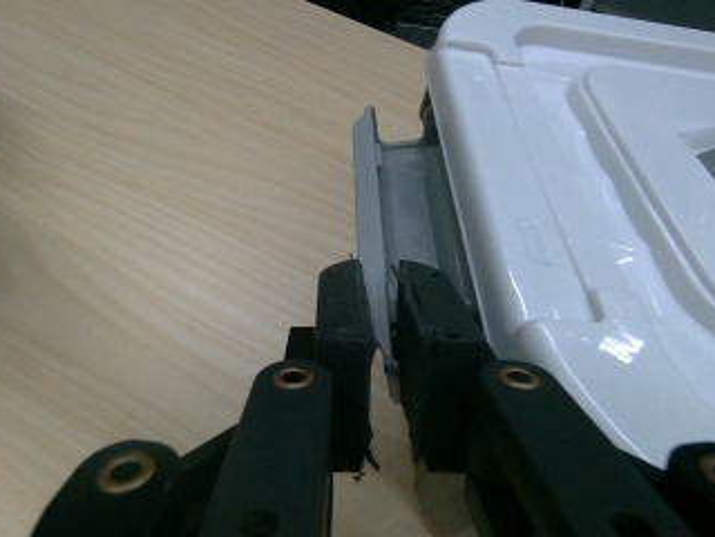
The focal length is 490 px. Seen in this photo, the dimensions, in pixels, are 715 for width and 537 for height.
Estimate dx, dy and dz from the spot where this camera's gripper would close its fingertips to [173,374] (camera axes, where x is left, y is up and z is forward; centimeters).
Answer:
(8.1, -3.8, 8.6)

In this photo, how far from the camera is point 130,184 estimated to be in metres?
0.261

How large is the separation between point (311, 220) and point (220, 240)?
0.169ft

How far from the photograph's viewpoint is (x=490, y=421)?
67 millimetres

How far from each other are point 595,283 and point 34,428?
0.632 ft

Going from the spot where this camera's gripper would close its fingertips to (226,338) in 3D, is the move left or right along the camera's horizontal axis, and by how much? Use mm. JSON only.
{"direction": "left", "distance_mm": 62}

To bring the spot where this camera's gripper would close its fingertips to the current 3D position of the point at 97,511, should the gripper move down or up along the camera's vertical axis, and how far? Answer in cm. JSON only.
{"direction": "down", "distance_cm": 1.9}

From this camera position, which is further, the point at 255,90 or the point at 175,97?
the point at 255,90

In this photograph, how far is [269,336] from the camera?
219 millimetres

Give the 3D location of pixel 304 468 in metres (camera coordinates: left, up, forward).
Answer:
(0.006, -0.022, 0.053)

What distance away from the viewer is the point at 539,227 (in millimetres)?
112

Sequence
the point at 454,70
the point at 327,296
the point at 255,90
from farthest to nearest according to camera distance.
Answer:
the point at 255,90 → the point at 454,70 → the point at 327,296

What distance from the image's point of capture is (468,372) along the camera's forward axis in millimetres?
77

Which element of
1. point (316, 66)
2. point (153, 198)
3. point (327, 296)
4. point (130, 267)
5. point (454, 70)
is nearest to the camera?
point (327, 296)

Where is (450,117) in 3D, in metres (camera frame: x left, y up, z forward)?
(-0.029, 0.047, 0.154)

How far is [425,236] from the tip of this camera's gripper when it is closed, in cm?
4.4

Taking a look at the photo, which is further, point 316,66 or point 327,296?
point 316,66

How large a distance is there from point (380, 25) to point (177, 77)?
5.173 feet

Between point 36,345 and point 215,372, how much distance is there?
0.242 ft

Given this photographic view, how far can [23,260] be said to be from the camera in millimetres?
218

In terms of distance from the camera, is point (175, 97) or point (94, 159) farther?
point (175, 97)

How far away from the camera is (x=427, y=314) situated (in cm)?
8.4

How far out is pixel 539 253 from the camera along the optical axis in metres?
0.103

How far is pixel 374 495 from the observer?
0.607 feet

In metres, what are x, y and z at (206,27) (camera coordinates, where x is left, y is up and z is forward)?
(0.121, 0.193, 0.382)

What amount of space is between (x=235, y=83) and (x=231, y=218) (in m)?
0.133

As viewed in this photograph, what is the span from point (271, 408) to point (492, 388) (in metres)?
0.031
